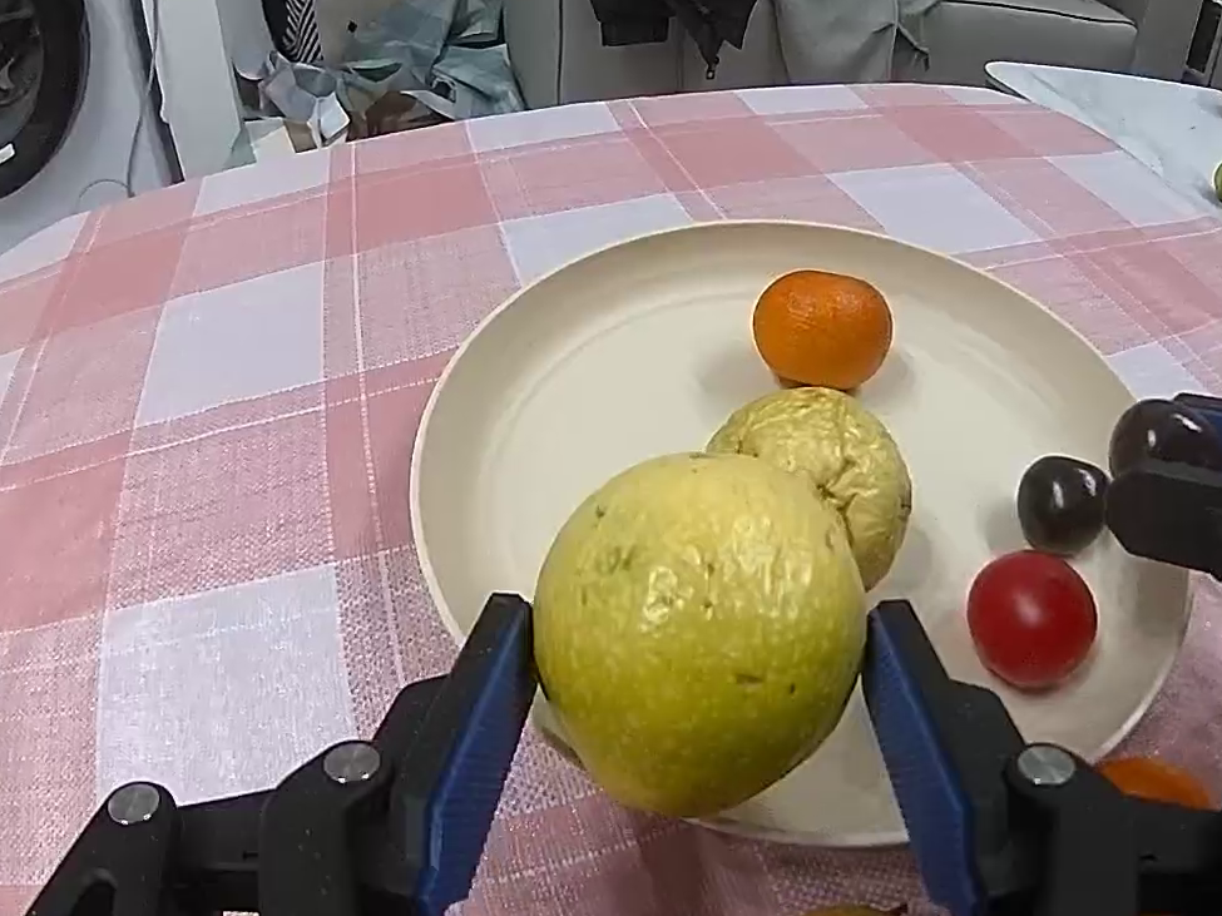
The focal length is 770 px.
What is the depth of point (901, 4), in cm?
104.7
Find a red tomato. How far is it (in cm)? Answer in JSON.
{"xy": [1030, 619], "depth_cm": 14.6}
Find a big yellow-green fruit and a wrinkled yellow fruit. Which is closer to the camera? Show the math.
Big yellow-green fruit: pixel (698, 632), depth ≈ 9.3 cm
Wrinkled yellow fruit: pixel (827, 463), depth ≈ 15.2 cm
Comparison: 9.3 < 15.2
Answer: big yellow-green fruit
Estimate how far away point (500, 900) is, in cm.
12.4
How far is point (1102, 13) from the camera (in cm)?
123.0
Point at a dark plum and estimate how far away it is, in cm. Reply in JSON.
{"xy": [1062, 506], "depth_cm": 17.6}
